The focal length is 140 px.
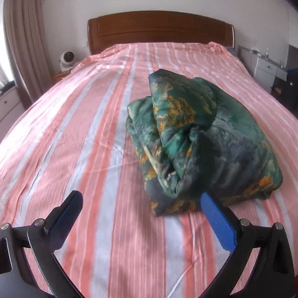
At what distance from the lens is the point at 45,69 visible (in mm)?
1298

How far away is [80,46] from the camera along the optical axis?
126.1 cm

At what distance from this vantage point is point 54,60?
1.30 meters

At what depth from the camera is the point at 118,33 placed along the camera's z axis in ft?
3.75

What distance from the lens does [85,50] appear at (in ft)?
4.30

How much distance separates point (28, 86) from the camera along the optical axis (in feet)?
3.59

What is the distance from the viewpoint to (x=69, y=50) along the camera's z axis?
49.76 inches

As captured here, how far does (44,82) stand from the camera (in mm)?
1362

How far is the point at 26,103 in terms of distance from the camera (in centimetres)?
113.9
